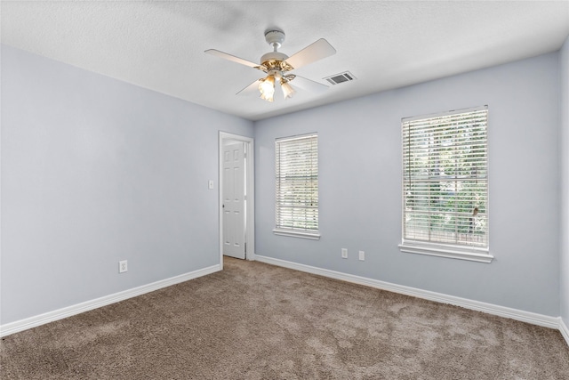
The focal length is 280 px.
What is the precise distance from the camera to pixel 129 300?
10.3 feet

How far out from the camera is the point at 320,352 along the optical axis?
84.0 inches

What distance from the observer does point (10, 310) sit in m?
2.41

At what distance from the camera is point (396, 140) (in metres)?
3.38

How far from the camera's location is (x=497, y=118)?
8.98 ft

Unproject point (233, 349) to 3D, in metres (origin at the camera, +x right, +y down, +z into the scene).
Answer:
(-0.40, 1.25, 2.19)

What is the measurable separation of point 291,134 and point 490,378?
3578 mm

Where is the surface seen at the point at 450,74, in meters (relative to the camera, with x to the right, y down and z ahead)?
(1.76, -1.23, 2.96)

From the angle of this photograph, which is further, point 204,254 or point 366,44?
point 204,254

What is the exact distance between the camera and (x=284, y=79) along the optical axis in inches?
90.0

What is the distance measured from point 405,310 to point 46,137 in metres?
3.90

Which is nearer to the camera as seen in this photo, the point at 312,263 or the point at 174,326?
the point at 174,326

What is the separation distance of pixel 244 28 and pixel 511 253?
3144mm

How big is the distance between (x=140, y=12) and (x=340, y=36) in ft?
4.91

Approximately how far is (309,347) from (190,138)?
119 inches

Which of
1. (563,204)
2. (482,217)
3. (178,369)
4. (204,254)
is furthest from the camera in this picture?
(204,254)

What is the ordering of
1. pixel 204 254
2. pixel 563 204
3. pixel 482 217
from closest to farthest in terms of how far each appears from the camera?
pixel 563 204 < pixel 482 217 < pixel 204 254

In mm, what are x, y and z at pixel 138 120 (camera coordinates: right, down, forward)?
(-1748, -829, 3334)

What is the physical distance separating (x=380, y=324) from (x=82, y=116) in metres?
3.59

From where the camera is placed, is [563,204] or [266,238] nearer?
[563,204]

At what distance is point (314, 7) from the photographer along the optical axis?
190 cm

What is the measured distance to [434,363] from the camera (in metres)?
2.00

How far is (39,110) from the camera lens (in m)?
2.59
